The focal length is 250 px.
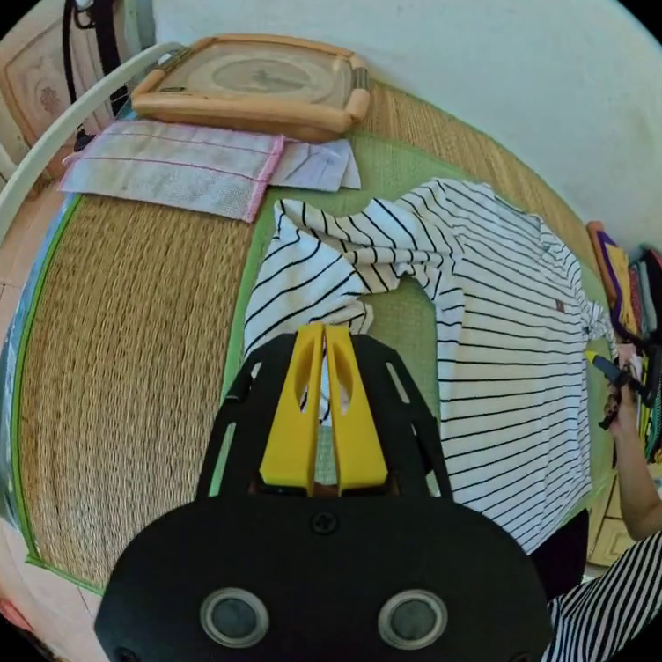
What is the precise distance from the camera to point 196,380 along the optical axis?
0.906 ft

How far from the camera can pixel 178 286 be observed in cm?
29.3

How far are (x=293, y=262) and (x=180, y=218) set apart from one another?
0.193m

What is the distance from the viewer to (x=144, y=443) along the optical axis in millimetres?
236

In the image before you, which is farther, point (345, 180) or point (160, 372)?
point (345, 180)

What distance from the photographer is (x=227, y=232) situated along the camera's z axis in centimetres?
32.9

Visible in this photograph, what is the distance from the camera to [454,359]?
35.6 cm

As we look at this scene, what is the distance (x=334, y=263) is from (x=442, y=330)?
0.199 m

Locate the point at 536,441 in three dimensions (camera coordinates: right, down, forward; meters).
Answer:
(0.455, 0.238, 0.402)

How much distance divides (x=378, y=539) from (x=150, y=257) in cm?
39.1

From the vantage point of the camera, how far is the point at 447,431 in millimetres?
347

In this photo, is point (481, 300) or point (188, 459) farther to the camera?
point (481, 300)

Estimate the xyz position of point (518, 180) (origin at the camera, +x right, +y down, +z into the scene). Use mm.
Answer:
(676, -542, 642)

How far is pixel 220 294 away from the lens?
30.8cm

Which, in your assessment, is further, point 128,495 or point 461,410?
point 461,410

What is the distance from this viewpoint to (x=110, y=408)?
23.0 cm

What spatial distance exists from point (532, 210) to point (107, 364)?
1134 millimetres

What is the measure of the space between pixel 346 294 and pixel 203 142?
379 mm

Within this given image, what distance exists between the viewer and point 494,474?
35.4 cm

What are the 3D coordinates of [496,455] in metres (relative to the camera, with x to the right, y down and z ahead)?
(0.308, 0.226, 0.364)

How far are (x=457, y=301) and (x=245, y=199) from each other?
370mm

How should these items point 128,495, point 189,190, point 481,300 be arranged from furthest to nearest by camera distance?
point 481,300 > point 189,190 > point 128,495

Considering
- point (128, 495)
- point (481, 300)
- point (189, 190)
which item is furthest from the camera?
point (481, 300)
